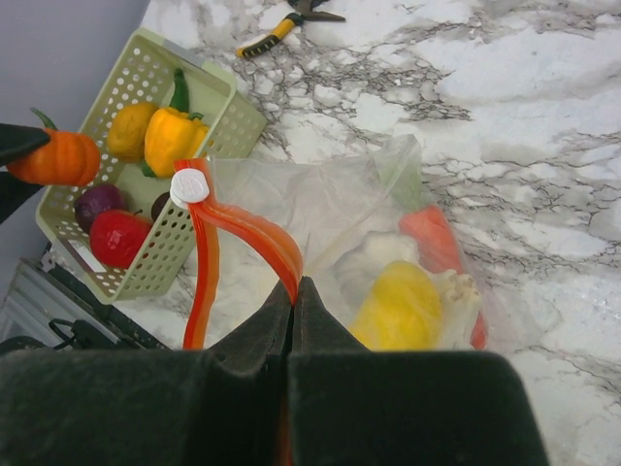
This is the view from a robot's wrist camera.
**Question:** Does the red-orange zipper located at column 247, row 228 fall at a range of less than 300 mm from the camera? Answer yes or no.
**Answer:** yes

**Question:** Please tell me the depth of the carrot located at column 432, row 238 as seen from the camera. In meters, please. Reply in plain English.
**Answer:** Relative to the camera, the carrot located at column 432, row 238 sits at a depth of 0.338 m.

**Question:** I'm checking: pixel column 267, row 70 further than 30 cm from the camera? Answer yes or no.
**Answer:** yes

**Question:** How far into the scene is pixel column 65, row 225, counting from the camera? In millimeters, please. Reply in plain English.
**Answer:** Along the camera's viewing axis, pixel column 65, row 225 is 526 mm out.

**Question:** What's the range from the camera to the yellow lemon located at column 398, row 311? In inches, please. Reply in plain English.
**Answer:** The yellow lemon located at column 398, row 311 sits 10.0 in from the camera.

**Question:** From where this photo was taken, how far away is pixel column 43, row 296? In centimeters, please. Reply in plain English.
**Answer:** Looking through the camera, pixel column 43, row 296 is about 61.3 cm away.

